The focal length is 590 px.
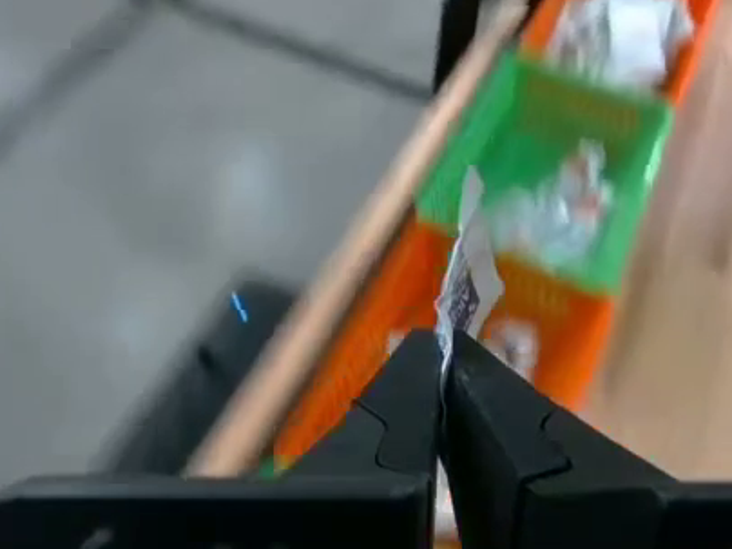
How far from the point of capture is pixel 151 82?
1655 millimetres

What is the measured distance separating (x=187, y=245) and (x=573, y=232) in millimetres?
1152

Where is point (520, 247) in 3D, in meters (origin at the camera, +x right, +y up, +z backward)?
(0.096, 0.017, -0.360)

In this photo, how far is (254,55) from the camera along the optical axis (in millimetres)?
1704

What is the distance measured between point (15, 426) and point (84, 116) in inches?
32.86

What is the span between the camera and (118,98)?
162.4 centimetres

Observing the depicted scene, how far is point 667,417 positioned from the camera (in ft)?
1.04

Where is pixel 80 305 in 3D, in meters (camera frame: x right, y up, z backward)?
(-0.624, -0.067, -1.312)

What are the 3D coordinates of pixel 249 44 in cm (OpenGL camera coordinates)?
(-34.2, 67.7, -172.7)

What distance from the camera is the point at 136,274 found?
4.423ft

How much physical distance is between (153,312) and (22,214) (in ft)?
1.48

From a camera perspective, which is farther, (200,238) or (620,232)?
(200,238)

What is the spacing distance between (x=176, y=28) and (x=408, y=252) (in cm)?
172.9

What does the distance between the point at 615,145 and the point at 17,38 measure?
1.93 metres

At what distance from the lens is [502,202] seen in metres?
0.38

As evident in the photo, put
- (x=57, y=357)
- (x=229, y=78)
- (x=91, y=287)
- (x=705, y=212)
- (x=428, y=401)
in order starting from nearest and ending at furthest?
(x=428, y=401) < (x=705, y=212) < (x=57, y=357) < (x=91, y=287) < (x=229, y=78)

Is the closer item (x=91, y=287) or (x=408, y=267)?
(x=408, y=267)

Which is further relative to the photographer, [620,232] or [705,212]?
[705,212]

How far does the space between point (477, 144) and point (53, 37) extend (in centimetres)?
181.8

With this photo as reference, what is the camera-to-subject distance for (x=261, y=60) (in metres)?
1.69

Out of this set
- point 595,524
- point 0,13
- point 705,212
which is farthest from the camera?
point 0,13

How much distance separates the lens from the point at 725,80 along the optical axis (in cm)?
44.7

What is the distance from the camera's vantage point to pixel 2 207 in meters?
1.45
